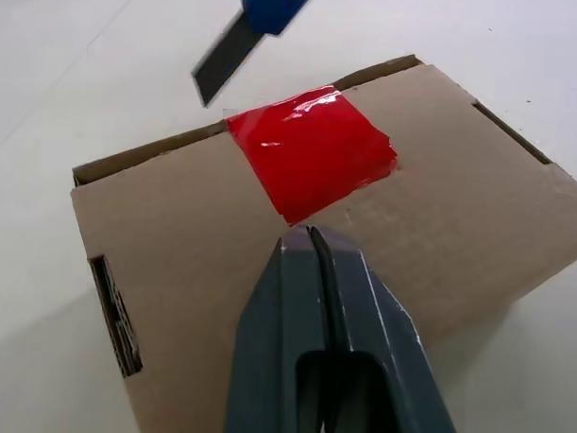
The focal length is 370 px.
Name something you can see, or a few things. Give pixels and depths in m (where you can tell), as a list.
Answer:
- red tape [311,153]: 0.126 m
- blade [226,68]

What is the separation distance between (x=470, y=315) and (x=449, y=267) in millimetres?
14

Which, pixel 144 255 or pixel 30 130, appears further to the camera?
pixel 30 130

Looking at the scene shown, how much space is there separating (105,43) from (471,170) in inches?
11.57

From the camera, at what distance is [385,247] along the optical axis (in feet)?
0.35

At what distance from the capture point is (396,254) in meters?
0.11

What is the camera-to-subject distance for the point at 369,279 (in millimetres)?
70

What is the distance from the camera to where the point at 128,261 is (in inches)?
4.01

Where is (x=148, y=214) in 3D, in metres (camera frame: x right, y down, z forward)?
(-0.042, -0.001, 0.110)

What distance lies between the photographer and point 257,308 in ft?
0.22

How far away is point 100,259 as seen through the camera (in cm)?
10.3

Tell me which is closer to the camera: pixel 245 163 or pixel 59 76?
pixel 245 163

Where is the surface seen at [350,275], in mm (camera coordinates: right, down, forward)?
(12, 11, 70)

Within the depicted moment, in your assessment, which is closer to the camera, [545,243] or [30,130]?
[545,243]

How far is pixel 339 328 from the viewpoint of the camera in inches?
2.36

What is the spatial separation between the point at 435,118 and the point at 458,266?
0.06m

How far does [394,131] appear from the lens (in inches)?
5.23
